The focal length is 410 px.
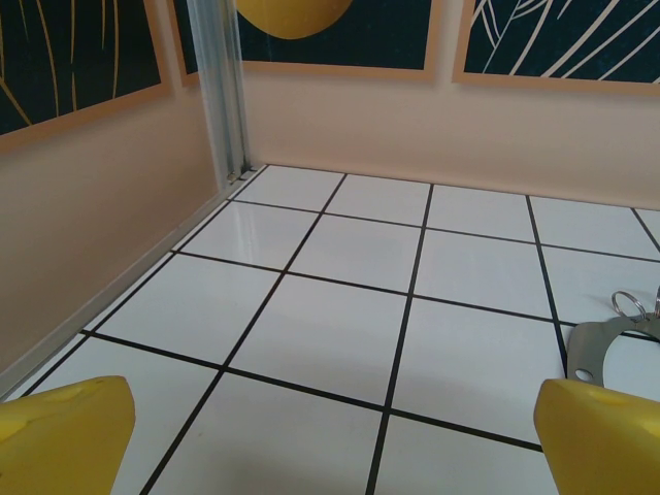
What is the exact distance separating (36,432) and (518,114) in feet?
1.572

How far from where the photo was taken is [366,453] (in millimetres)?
202

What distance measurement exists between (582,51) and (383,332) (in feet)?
1.128

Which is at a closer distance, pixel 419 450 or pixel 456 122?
pixel 419 450

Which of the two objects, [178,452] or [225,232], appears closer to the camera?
[178,452]

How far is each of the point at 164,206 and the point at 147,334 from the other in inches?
7.90

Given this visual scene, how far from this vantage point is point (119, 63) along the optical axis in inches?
14.25

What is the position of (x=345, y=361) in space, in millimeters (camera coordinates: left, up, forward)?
(-11, -69, 251)

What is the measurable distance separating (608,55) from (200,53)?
0.421m

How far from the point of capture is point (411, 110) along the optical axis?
0.466 meters

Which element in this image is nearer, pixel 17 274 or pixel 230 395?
pixel 230 395

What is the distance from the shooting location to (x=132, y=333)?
0.889ft

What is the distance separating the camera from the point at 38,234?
0.304 meters

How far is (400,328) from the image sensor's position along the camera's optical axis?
0.274m

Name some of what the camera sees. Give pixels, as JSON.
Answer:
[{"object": "keyring", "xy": [603, 345]}]

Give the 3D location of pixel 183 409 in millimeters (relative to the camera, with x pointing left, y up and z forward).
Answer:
(80, -88, 223)

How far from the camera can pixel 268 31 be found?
46.5 cm

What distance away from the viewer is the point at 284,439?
8.20 inches
